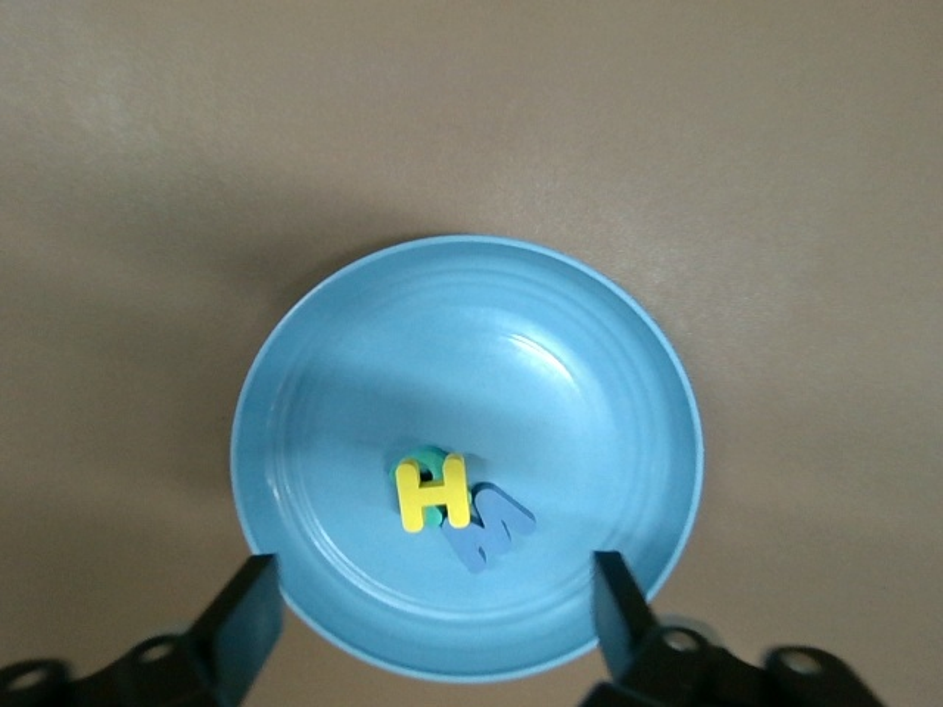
(1) Is the blue plate near (482, 346) left or right of the gripper, and by how much?
Solution: Right by 0.6 in
(2) How much does the wrist need to advance for the fingertips to be even with the blue plate near (482, 346)?
Solution: 3.6 in
(3) On the wrist camera, does the arm need to shift up or down to be pointed dead at the blue plate near (482, 346)?
Solution: Up
